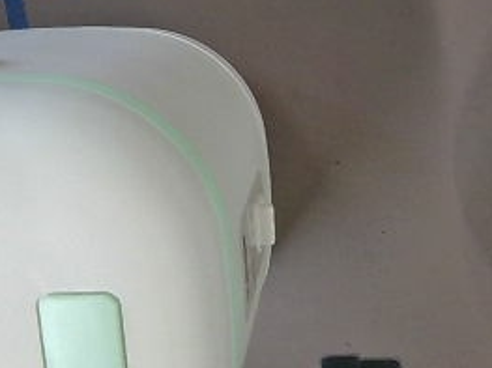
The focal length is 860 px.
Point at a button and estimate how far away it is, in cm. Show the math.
Location: (81, 327)
Opposite edges: (43, 363), (123, 354)
Size in pixels = sqrt((123 - 43)**2 + (363 - 354)**2) = 81 px
Actual size ~ 2.5 cm
Distance = focal length * actual size / size in pixels = 860 * 2.5 / 81 = 26.5 cm
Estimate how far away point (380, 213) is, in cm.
44.0
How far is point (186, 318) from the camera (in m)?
0.27
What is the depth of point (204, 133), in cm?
31.0
